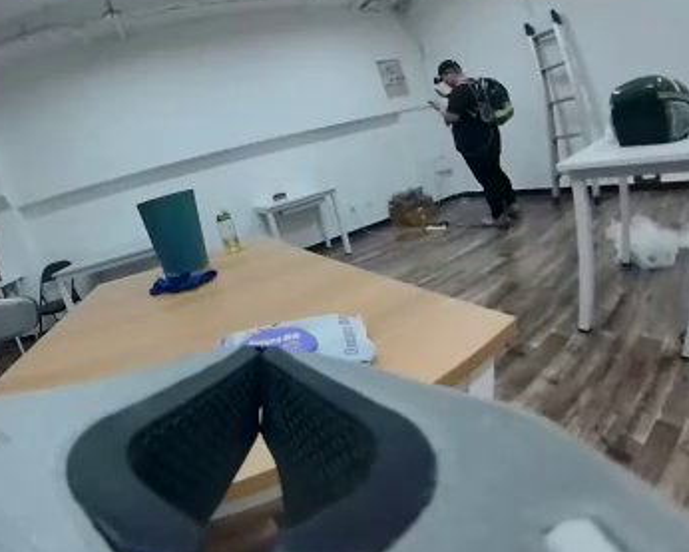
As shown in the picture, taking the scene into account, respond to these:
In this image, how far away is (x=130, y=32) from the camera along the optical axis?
1.92m

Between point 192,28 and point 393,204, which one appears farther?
point 393,204

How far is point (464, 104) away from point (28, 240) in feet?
14.66

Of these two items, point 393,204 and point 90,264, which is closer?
point 90,264

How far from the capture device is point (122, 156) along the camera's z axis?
227.8cm

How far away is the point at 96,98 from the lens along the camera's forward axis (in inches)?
77.54

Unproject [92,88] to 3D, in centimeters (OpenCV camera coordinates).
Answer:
(-250.2, -180.7, 191.5)

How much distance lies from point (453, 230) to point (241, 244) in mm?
2488

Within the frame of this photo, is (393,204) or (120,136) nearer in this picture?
(120,136)

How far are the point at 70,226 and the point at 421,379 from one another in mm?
3441

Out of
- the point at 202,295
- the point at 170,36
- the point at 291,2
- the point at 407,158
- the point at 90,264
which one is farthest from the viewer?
the point at 407,158

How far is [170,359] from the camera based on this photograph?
1.404 ft

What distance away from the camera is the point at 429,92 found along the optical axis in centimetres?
390.8

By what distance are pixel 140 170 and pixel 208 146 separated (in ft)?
2.52

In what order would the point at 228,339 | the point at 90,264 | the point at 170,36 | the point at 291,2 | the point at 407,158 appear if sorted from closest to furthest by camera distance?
the point at 228,339 → the point at 90,264 → the point at 170,36 → the point at 291,2 → the point at 407,158

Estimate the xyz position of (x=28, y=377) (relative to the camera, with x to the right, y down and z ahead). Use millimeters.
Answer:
(-548, 235, 370)

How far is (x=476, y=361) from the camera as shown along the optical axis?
0.35 m

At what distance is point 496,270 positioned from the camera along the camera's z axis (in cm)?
210.3

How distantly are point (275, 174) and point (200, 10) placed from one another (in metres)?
2.07

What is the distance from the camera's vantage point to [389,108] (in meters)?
3.65

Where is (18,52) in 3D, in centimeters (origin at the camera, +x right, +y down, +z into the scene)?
(-317.9, -207.2, 127.8)

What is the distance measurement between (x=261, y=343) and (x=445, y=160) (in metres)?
4.56

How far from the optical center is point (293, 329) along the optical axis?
40.5 cm
